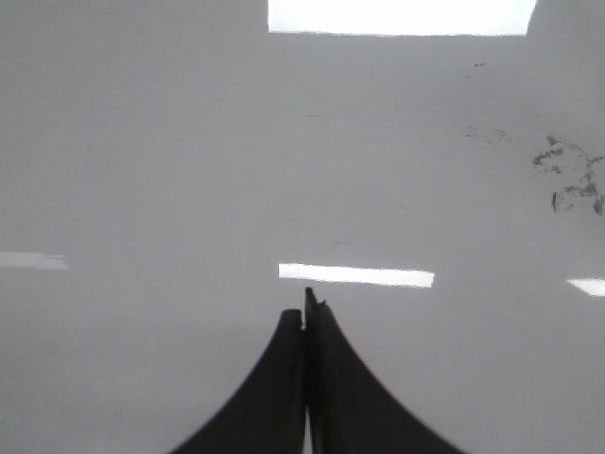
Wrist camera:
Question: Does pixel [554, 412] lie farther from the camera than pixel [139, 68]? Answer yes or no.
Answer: no

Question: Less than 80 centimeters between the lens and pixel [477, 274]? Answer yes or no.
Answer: yes

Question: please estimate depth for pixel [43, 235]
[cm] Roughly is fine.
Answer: Its depth is about 35 centimeters.

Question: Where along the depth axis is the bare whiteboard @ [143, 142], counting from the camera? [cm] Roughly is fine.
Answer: That's 36 centimeters.

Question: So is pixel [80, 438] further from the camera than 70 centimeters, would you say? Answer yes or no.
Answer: no

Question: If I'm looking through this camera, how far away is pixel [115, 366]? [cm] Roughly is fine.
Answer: Looks like 33 centimeters.

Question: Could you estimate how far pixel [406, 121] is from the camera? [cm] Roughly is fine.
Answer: 36 centimeters or so.

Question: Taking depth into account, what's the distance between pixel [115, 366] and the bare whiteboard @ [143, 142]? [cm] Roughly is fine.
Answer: Best guess: 17 centimeters.

